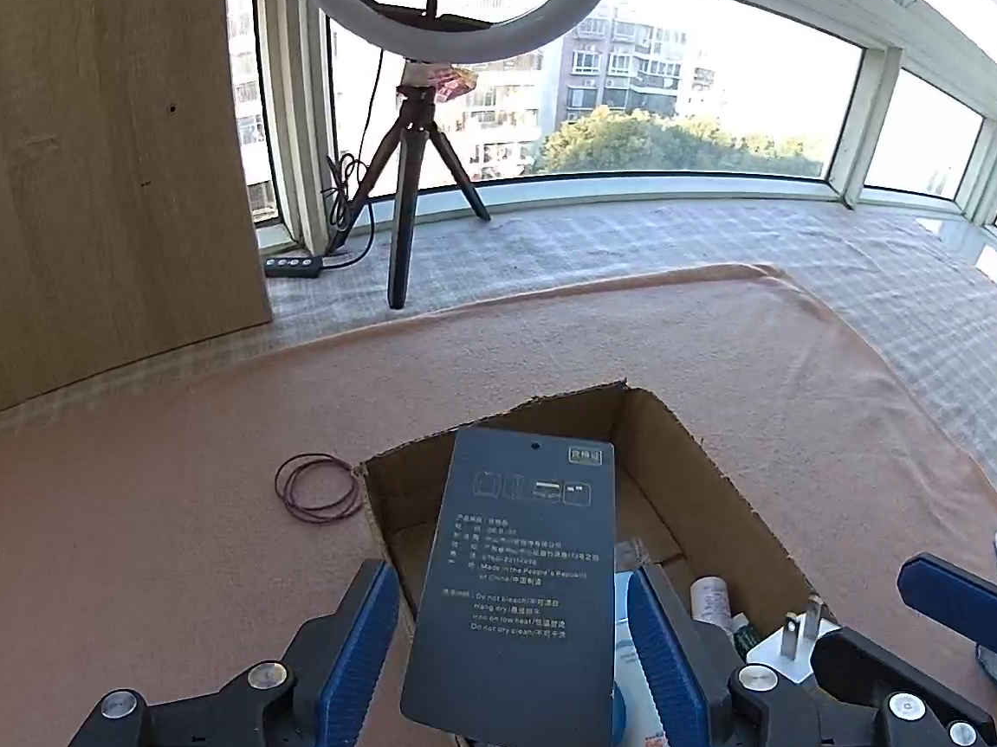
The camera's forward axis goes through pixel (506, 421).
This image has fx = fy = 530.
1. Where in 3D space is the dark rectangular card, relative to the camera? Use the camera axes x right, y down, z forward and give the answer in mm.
[0, 52, 115]
